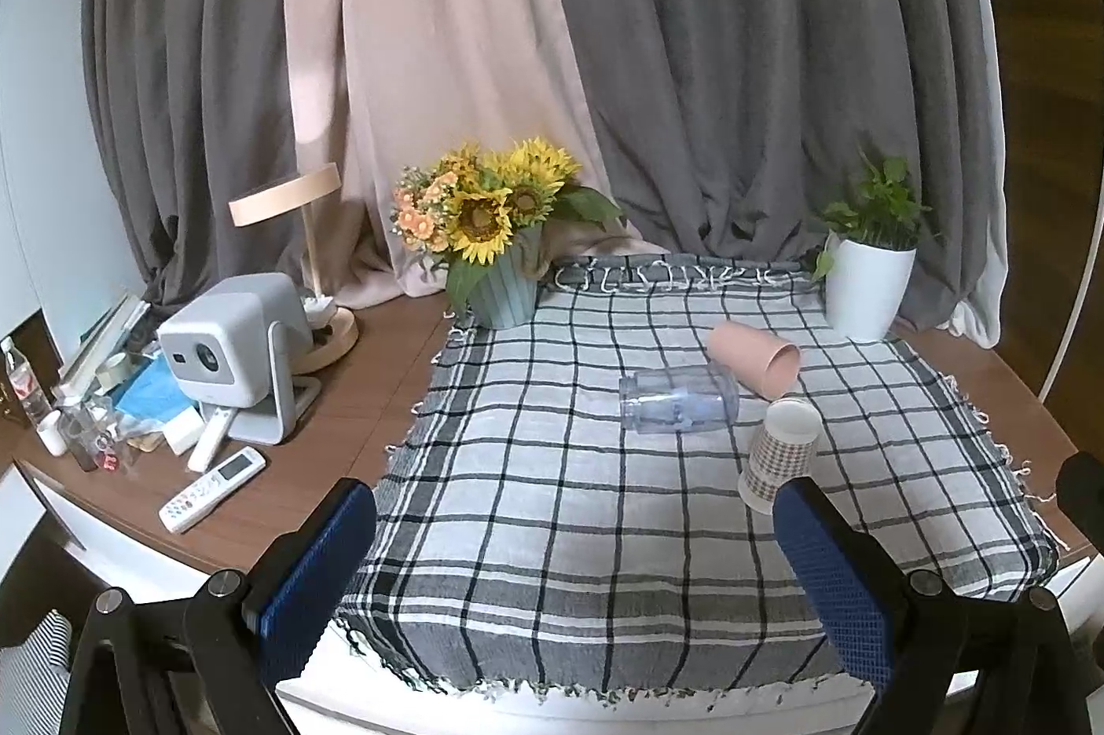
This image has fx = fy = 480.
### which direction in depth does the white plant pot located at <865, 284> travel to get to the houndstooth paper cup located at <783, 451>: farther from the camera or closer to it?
closer

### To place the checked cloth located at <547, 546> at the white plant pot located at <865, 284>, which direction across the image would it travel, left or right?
right

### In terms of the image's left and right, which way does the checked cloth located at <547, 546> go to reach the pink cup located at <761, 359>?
right

